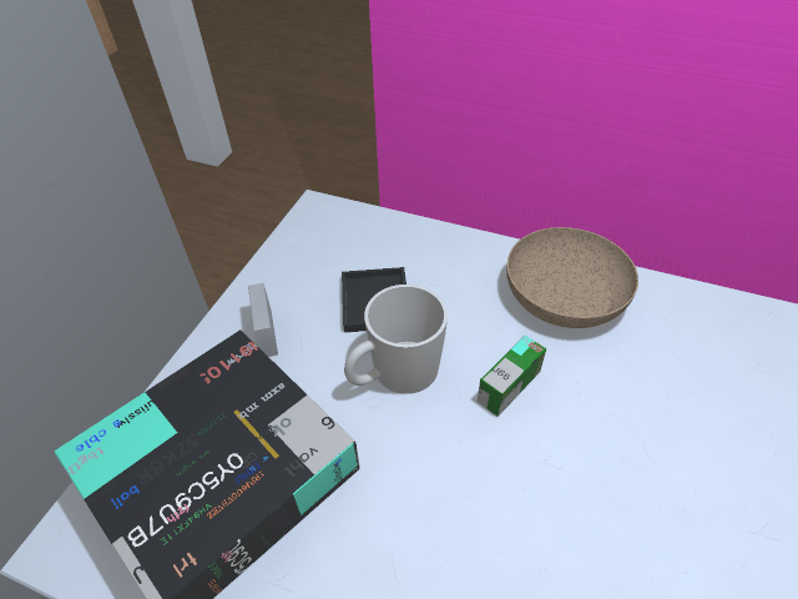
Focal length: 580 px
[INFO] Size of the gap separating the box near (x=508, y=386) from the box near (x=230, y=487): 5.1 in
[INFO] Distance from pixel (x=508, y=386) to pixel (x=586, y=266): 8.7 in
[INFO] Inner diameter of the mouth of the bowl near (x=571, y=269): 5.3 in
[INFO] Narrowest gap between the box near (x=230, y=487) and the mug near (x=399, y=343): 1.5 in
